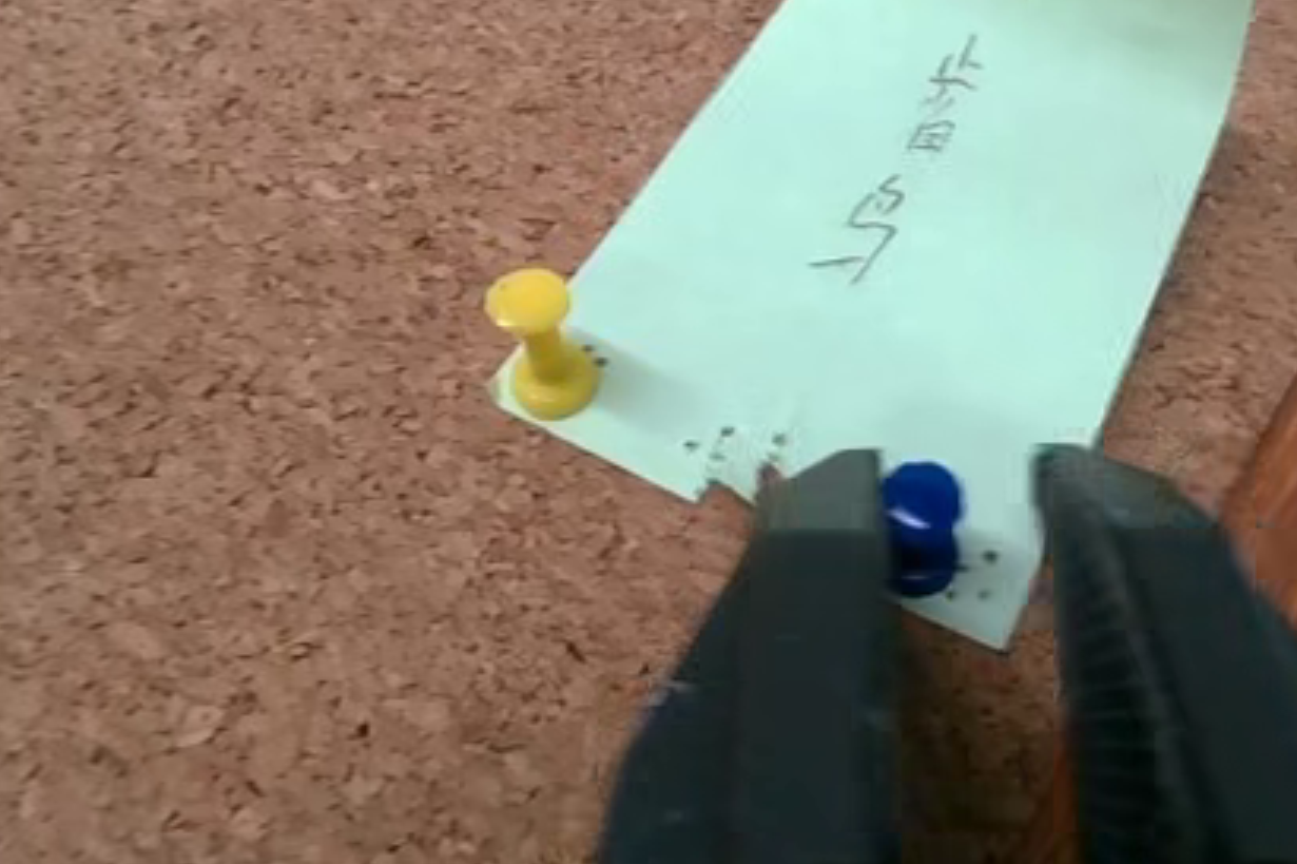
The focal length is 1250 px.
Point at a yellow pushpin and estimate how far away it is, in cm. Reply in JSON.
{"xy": [539, 337], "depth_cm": 10.2}
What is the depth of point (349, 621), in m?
0.096
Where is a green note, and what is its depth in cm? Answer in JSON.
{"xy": [928, 219], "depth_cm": 12.5}
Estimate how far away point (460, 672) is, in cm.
9.5
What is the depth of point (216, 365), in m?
0.108
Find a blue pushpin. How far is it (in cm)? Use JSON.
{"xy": [922, 517], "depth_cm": 9.8}
